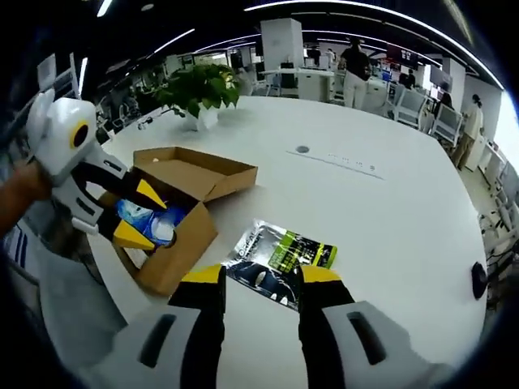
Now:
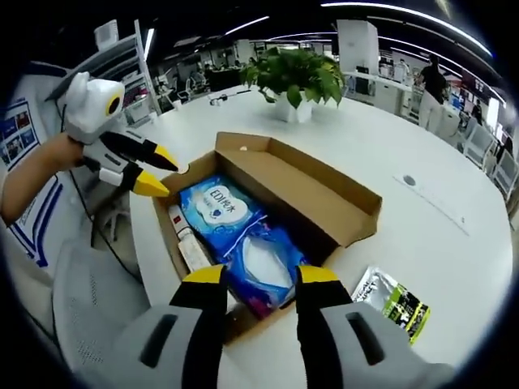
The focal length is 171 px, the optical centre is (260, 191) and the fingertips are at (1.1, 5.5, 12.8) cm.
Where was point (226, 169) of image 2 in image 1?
[143, 178]
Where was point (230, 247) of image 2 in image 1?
[145, 227]
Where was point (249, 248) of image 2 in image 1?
[156, 223]
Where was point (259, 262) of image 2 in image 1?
[162, 230]
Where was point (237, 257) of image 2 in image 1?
[148, 231]
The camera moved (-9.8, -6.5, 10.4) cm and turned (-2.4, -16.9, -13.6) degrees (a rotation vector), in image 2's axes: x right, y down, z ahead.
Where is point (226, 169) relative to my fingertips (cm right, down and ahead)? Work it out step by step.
Same point in image 1: (143, 178)
Lens distortion: too large to triangulate
Depth by eye ≈ 32.5 cm
Right of the camera = (x - centre x) * depth / focal length = (226 - 260) * 32.5 / 171 = -6.5 cm
Down from the camera = (y - centre y) * depth / focal length = (169 - 191) * 32.5 / 171 = -4.2 cm
Offset = (right, down, depth) - fingertips = (-6.5, -4.2, 32.5) - (1.1, 5.5, 12.8) = (-7.6, -9.7, 19.7) cm
If I closed now, would that point be between the fingertips? no
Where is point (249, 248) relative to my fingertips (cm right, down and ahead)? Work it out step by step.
Same point in image 1: (156, 223)
Lens distortion: noticeable, but triangulation still works here
Without the rotation = (156, 223) rotated by (2.4, 16.9, 13.6) degrees = (213, 196)
Shift in y = 196 - 248 = -52 px
Pixels from centre = 196 - 191 = 5 px
Depth = (focal length * move down - pixels from centre * move ahead) / shift = (171 * (-6.5) - 5 * 10.4) / (-52) = (-1111.5 - 52) / (-52) = -1163.5 / (-52) = 22.4 cm
Right of the camera ≈ -1.5 cm
Down from the camera ≈ 7.7 cm
Offset = (right, down, depth) - fingertips = (-1.5, 7.7, 22.4) - (1.1, 5.5, 12.8) = (-2.6, 2.2, 9.6) cm
If I closed now, would that point be between the fingertips? no
